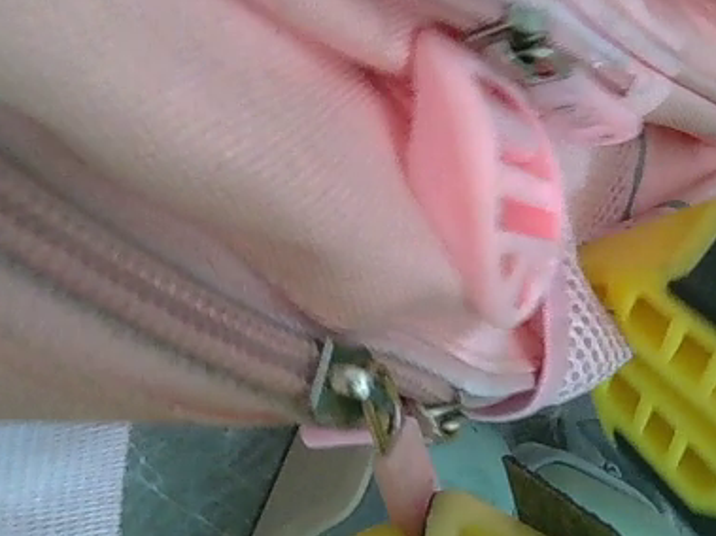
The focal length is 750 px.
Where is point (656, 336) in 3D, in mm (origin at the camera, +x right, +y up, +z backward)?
(59, -14, -143)

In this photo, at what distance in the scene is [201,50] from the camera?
0.251ft

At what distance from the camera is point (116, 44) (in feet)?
0.234

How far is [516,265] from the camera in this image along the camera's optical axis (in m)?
0.096

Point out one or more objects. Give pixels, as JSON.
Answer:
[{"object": "metal slider", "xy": [359, 389]}]

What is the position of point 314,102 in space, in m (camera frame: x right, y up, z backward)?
(-0.005, 0.019, -0.085)

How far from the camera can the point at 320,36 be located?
0.285ft

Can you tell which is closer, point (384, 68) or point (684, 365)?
point (384, 68)

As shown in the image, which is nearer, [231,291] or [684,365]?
[231,291]

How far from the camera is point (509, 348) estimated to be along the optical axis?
10.5cm

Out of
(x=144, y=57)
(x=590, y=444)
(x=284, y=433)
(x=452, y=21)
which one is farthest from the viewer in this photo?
(x=590, y=444)

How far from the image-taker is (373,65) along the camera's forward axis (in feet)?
0.300

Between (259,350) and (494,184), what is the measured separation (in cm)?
3.5

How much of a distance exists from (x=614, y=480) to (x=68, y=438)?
15.5cm

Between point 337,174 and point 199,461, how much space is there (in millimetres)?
118

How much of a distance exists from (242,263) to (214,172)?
1.6cm

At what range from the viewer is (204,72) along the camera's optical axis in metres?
0.076

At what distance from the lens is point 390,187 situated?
9.0 cm
